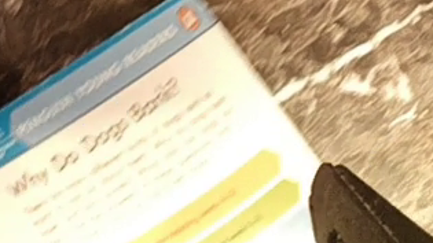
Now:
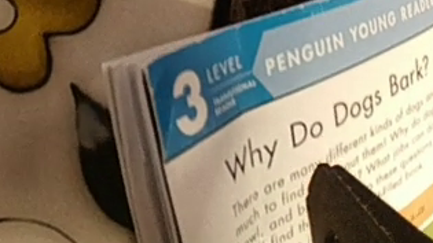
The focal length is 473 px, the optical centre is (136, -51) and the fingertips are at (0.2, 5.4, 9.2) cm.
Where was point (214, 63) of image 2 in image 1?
out of view
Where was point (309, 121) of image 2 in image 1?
[65, 153]
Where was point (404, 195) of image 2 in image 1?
[196, 186]
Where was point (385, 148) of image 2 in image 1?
[149, 157]
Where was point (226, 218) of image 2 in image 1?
[21, 217]
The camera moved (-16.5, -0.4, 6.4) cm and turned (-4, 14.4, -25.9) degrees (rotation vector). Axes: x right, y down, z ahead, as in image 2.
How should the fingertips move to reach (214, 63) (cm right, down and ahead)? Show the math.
Match in image 1: out of view, so can't triangulate
Estimated depth ≈ 11.1 cm
Right of the camera = (x − centre x) × depth ÷ focal length = (214 − 136) × 11.1 ÷ 473 = 1.8 cm
Down from the camera = (y − centre y) × depth ÷ focal length = (63 − (-51)) × 11.1 ÷ 473 = 2.7 cm
From the fingertips = (right, down, depth) − fingertips = (1.8, 2.7, 11.1) − (0.2, 5.4, 9.2) = (1.6, -2.7, 1.9) cm
Between the fingers? no
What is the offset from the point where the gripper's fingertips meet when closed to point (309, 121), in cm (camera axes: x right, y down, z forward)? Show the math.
Match in image 1: (65, 153)
Lens distortion: too large to triangulate
Estimated depth ≈ 12.3 cm
Right of the camera ≈ 5.0 cm
Down from the camera ≈ 4.9 cm
From the fingertips = (right, down, depth) − fingertips = (5.0, 4.9, 12.3) − (0.2, 5.4, 9.2) = (4.8, -0.5, 3.1) cm
Between the fingers? no
